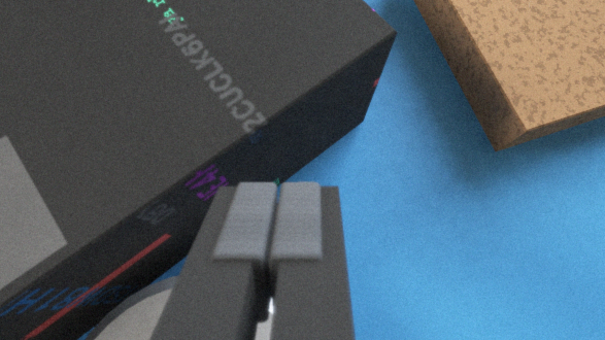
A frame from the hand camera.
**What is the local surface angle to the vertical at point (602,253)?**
90°

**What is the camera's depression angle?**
73°

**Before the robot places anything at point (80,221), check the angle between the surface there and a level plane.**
0°

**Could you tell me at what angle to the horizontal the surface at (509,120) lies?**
90°

